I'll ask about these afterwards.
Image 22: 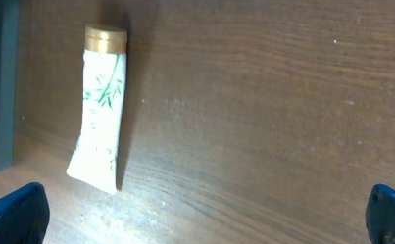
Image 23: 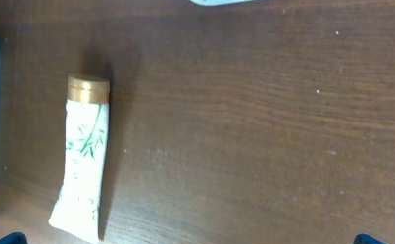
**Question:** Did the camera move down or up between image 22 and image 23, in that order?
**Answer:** Up.

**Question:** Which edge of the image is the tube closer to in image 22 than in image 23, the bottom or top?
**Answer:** Top.

